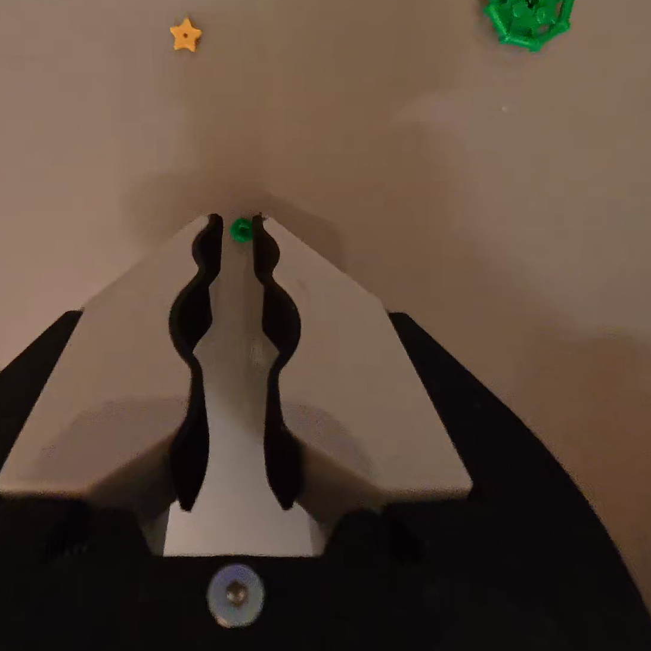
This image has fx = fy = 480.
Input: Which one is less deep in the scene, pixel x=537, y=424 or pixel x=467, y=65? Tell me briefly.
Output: Checking pixel x=537, y=424 against pixel x=467, y=65, the one with less depth is pixel x=467, y=65.
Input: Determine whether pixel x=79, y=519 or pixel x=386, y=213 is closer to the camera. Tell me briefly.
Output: Measured from the camera, the closer of pixel x=79, y=519 and pixel x=386, y=213 is pixel x=79, y=519.
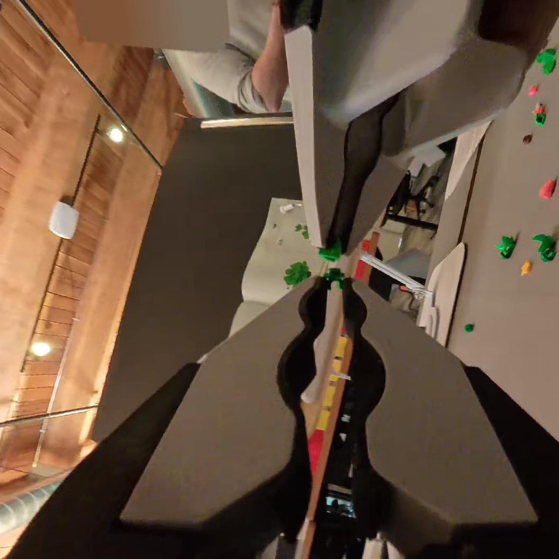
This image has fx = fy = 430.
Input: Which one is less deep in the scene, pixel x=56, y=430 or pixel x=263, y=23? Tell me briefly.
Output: Checking pixel x=56, y=430 against pixel x=263, y=23, the one with less depth is pixel x=263, y=23.
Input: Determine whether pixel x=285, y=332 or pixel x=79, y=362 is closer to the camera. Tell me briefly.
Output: Measured from the camera, the closer of pixel x=285, y=332 and pixel x=79, y=362 is pixel x=285, y=332.
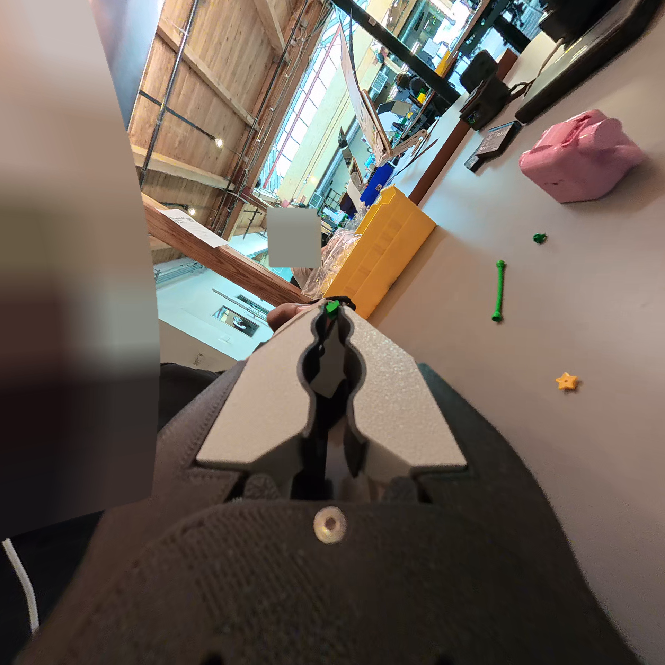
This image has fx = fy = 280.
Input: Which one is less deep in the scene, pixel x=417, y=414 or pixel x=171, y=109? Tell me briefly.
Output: Checking pixel x=417, y=414 against pixel x=171, y=109, the one with less depth is pixel x=417, y=414.
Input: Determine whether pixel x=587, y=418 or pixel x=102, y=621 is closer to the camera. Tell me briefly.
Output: Measured from the camera, the closer of pixel x=587, y=418 and pixel x=102, y=621 is pixel x=102, y=621.
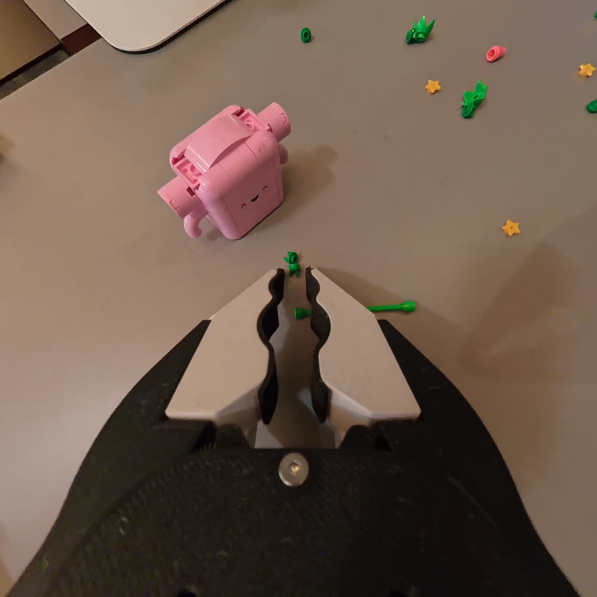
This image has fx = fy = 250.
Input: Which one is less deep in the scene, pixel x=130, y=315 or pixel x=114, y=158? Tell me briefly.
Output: Checking pixel x=130, y=315 against pixel x=114, y=158, the one with less depth is pixel x=130, y=315.
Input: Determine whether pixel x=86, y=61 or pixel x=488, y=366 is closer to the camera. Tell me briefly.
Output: Measured from the camera, the closer of pixel x=86, y=61 and pixel x=488, y=366 is pixel x=488, y=366.
